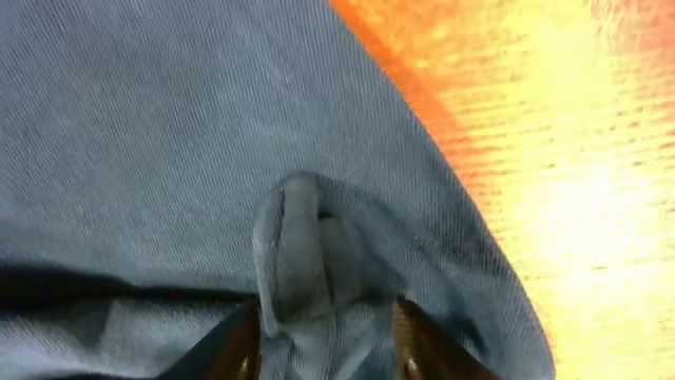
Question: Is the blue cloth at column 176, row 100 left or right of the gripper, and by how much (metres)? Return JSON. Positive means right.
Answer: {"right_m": -0.047}

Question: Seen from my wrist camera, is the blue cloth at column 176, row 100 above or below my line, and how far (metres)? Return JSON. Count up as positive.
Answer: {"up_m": 0.053}

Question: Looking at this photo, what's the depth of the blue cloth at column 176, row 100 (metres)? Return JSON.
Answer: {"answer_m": 0.102}

